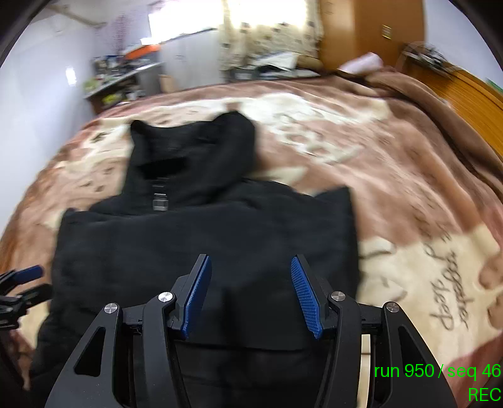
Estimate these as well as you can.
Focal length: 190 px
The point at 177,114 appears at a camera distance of 64.3 cm.
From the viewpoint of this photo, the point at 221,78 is 145.9 cm away.
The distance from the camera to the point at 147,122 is 64.0 cm.
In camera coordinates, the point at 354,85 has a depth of 62.7 cm.
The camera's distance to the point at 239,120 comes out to 28.3 cm.
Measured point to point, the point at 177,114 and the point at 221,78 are 117.9 cm apart.
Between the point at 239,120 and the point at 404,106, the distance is 52.8 cm.
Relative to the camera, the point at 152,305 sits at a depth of 6.7 cm.
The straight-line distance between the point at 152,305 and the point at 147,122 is 79.6 cm.
